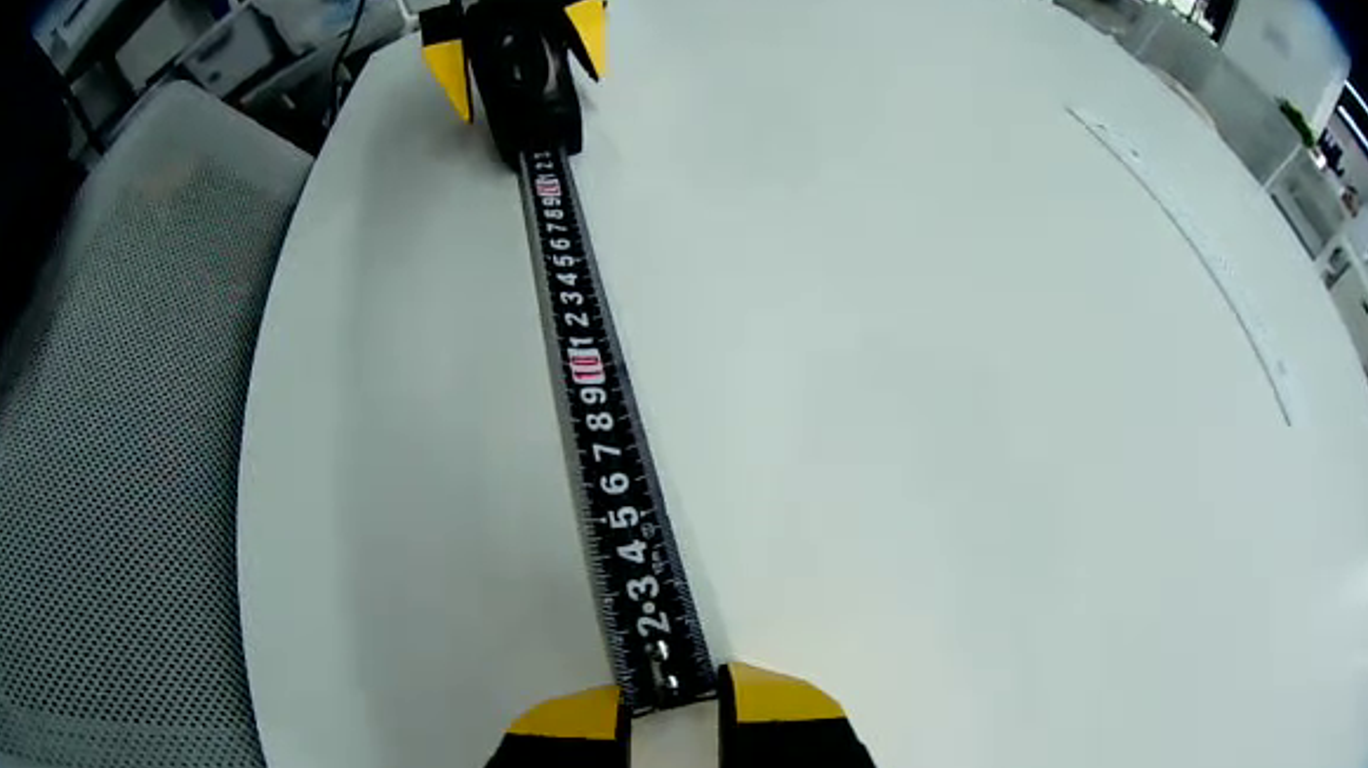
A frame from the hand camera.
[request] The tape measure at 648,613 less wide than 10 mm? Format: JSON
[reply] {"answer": false}
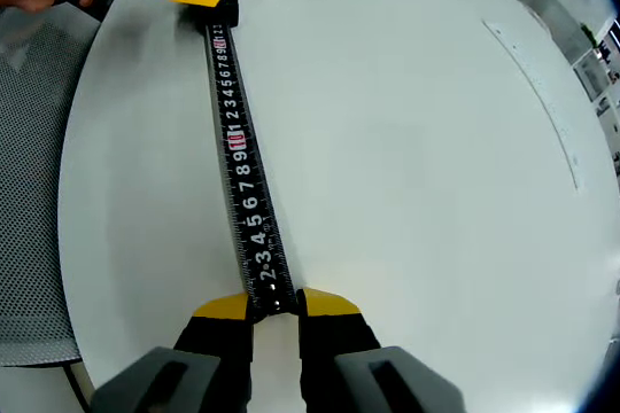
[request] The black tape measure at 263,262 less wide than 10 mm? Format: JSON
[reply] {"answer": false}
